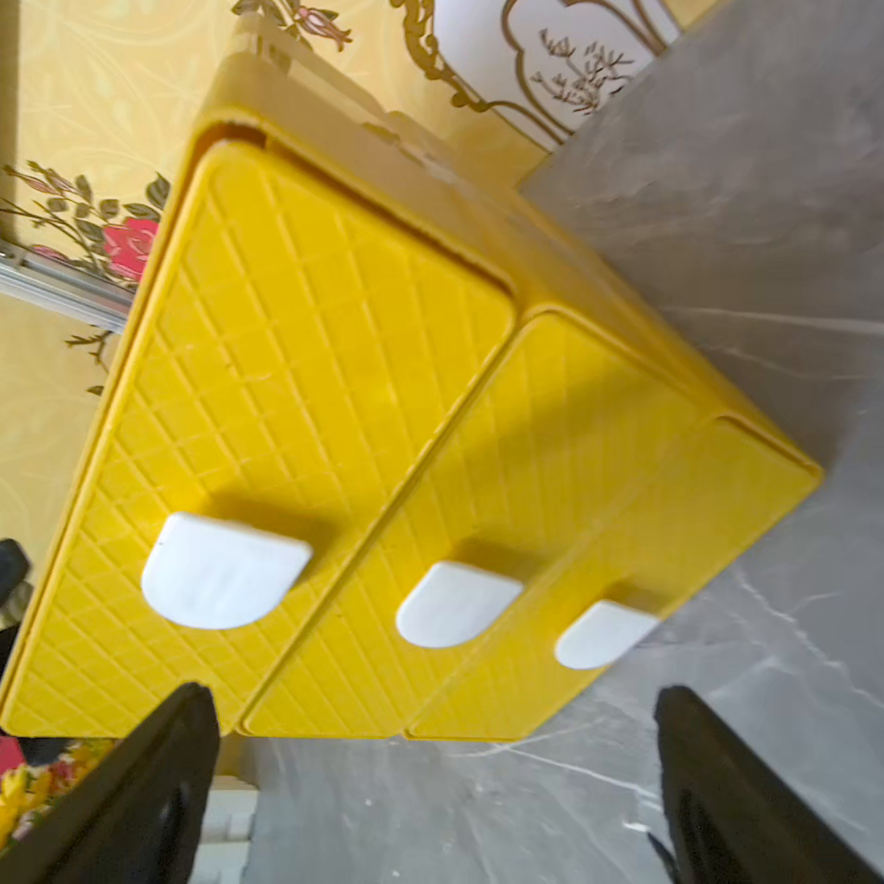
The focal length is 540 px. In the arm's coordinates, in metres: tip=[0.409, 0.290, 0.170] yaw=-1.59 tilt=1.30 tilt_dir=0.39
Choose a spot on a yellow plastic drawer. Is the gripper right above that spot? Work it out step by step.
Yellow plastic drawer: pixel (725, 487)
Where the gripper would land: (850, 765)
Gap right in the picture ≈ 0.014 m (as if seen from straight overhead; perspective puts the point's pixel left of the landing spot)
Gap up in the picture ≈ 0.068 m
Picture right, in the arm's axes = (cos(yaw), sin(yaw)) = (cos(-1.59), sin(-1.59)) = (-0.019, -1.000)
Picture up, in the arm's axes = (-sin(yaw), cos(yaw)) = (1.000, -0.019)
Move = gap right · picture right + gap up · picture up = 0.014 · (-0.019, -1.000) + 0.068 · (1.000, -0.019) = (0.068, -0.015) m
New position = tip + move = (0.409, 0.290) + (0.068, -0.015) = (0.477, 0.275) m
Length of the move = √(0.068² + (-0.015)²) = 0.070 m
Lined up (within 0.02 m)? 0.070 ≥ 0.02, so no
